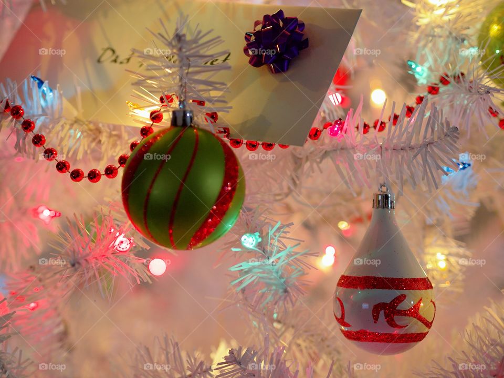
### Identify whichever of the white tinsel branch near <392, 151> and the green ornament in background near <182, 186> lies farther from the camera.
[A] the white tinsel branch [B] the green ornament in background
A

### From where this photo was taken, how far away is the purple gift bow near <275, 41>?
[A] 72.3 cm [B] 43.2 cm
B

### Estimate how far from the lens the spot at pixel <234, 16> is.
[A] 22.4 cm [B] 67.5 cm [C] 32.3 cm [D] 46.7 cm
D

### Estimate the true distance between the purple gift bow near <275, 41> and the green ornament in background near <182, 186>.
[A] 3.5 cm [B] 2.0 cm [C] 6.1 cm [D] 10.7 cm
D

